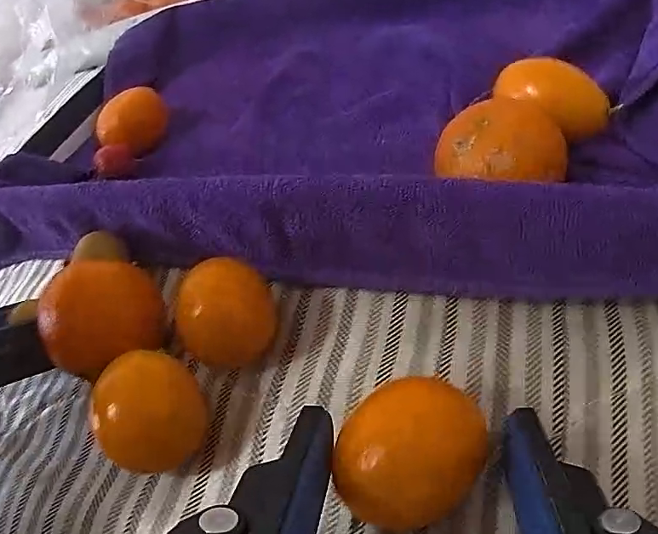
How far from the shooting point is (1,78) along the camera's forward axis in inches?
14.14

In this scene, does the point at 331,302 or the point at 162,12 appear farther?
the point at 162,12

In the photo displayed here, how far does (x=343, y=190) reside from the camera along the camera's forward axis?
143 mm

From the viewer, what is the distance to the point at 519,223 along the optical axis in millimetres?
127

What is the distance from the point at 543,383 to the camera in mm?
126

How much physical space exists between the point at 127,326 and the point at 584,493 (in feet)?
0.437

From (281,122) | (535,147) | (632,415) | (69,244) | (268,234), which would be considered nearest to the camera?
(632,415)

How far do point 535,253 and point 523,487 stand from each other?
0.210 feet

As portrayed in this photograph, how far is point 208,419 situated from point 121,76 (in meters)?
0.248

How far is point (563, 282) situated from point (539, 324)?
0.048 ft

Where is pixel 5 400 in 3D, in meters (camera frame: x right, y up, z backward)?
(-0.134, -0.051, -0.179)

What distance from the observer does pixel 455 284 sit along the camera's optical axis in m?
0.147

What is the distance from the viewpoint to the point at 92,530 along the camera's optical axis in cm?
13.1

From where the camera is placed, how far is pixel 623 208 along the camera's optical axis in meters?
0.114

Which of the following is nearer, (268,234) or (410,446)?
(410,446)

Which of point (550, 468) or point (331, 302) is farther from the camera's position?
point (331, 302)

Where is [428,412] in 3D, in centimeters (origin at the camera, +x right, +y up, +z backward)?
(2.0, -3.0, -10.3)

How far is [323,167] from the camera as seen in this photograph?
0.676 ft

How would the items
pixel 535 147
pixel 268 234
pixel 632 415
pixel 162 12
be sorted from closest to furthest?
pixel 632 415 < pixel 535 147 < pixel 268 234 < pixel 162 12

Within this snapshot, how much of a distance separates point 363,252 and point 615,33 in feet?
0.581

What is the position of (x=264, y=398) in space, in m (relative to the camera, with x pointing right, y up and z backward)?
(-0.019, -0.038, -0.148)

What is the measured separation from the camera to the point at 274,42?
0.311 meters

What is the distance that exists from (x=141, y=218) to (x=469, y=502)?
0.467 feet
